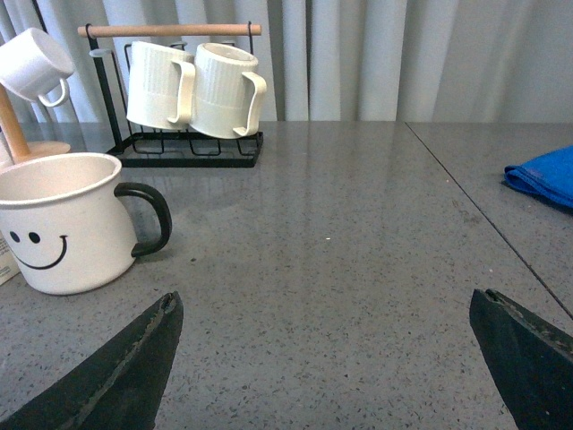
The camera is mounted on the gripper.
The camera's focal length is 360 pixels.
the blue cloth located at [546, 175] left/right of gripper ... right
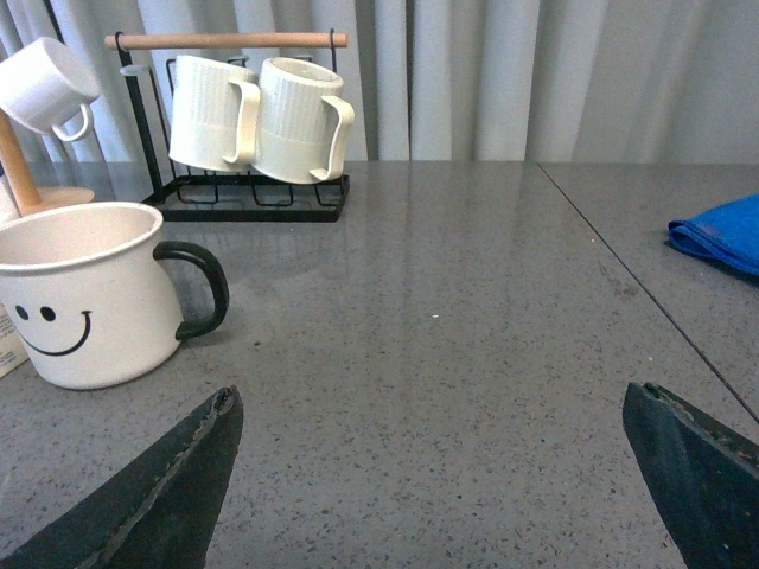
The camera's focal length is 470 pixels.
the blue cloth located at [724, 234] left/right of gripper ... right
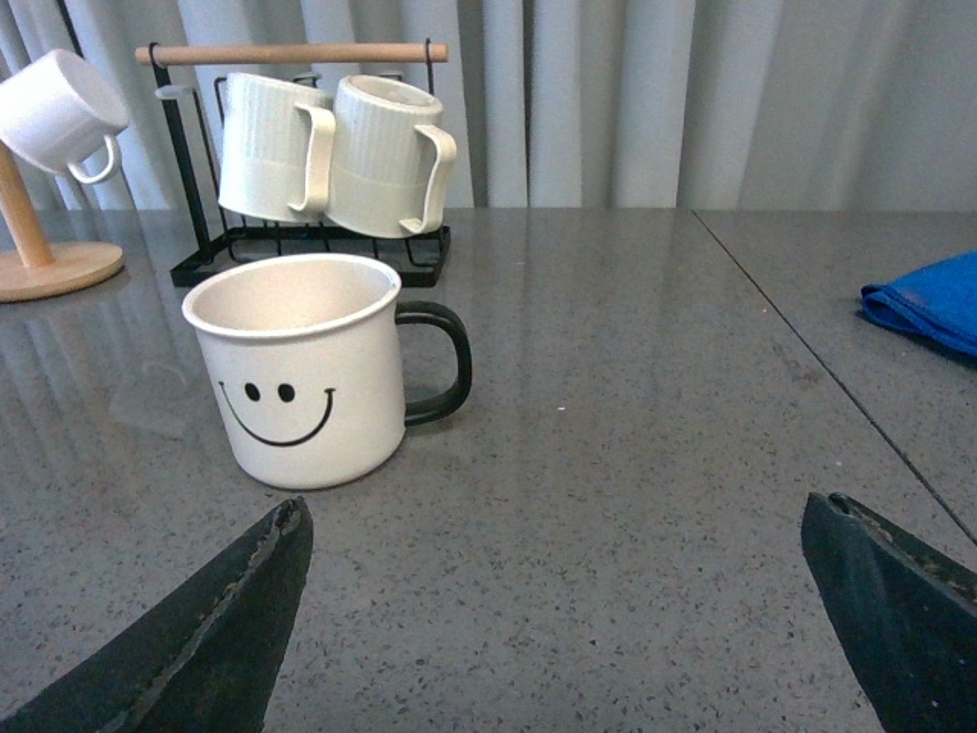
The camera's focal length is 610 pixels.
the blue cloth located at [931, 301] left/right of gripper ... right
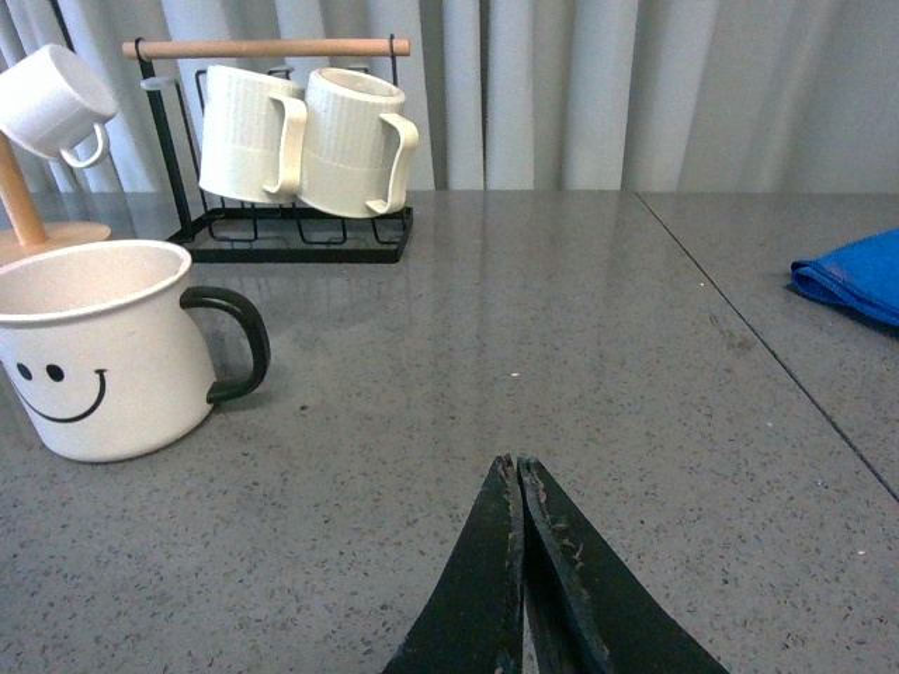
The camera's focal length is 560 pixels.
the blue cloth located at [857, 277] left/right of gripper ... right
